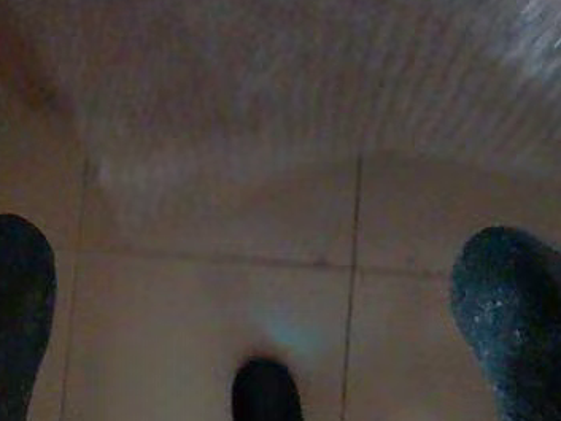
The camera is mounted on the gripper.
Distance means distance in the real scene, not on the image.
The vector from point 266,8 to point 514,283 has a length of 15.2 cm.
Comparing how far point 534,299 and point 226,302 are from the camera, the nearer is point 534,299.
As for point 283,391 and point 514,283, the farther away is point 283,391.
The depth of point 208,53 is 26.0 cm.
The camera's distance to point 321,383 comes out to 64.7 cm.
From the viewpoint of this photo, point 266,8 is 21.6 cm away.
